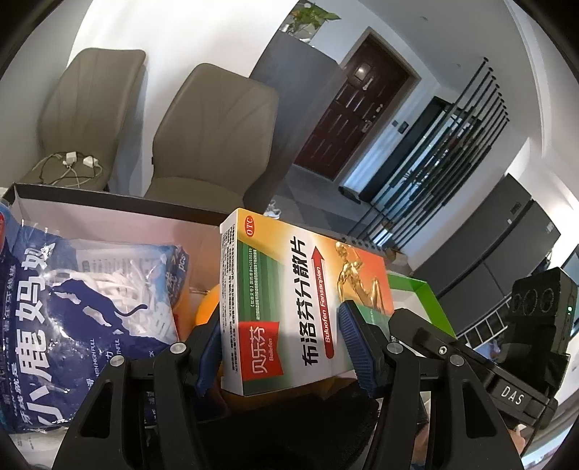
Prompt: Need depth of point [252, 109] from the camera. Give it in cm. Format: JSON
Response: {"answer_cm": 74.4}

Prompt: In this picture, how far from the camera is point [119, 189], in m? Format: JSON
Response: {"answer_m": 0.869}

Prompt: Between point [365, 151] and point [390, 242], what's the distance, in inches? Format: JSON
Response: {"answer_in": 54.7}

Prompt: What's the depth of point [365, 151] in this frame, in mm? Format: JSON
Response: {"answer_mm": 2882}

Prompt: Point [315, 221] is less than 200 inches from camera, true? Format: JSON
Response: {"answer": true}

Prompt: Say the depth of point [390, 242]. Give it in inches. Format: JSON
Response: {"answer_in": 97.8}

